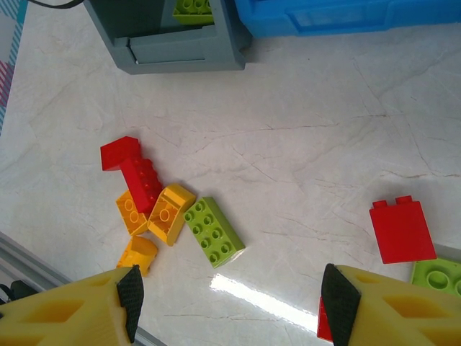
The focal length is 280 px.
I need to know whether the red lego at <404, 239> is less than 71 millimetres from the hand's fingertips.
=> Nope
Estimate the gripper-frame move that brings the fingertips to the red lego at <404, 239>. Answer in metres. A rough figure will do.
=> right by 0.12 / down by 0.05 / forward by 0.08
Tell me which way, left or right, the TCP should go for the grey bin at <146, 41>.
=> left
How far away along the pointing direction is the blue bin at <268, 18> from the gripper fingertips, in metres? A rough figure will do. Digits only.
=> 0.19
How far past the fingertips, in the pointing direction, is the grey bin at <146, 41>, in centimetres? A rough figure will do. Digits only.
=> 24
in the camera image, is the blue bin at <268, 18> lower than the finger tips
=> Nope
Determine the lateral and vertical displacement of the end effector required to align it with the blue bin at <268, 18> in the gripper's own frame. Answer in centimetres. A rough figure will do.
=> right by 3 / up by 8
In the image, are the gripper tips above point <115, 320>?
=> Yep
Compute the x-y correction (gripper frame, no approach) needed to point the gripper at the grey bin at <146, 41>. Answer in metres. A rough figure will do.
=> left by 0.08 / up by 0.07
